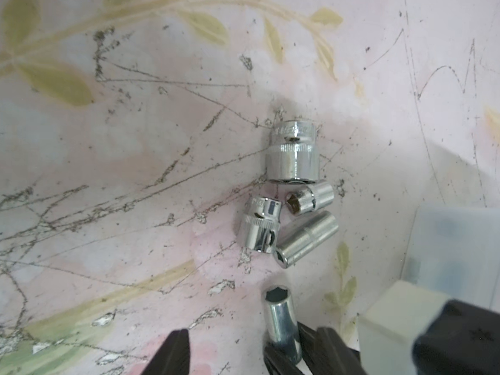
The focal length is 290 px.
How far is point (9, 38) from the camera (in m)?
0.121
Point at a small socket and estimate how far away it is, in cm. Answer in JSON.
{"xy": [312, 196], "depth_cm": 18.6}
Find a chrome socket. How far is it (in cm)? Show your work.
Position in the image: (310, 231)
Endpoints: (275, 257), (331, 214)
Size in pixels = √((331 − 275)² + (257 − 214)²) = 71 px
True size ≈ 4.9 cm
Depth = focal length × true size / size in pixels = 290 × 4.9 / 71 = 20.0 cm
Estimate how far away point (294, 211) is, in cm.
18.8
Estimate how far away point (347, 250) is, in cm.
22.9
